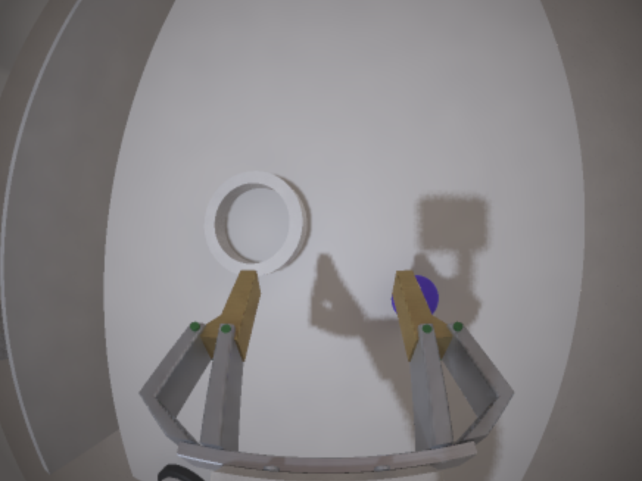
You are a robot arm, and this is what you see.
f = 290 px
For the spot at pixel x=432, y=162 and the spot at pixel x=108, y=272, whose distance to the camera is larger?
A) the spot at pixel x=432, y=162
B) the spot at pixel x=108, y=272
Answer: B)
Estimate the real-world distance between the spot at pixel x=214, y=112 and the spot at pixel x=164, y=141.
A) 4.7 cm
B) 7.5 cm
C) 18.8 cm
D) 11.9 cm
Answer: B)
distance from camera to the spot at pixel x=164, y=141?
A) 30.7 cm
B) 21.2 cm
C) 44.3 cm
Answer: A)
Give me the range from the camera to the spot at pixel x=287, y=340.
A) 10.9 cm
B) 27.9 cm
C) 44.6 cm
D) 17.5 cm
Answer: B)
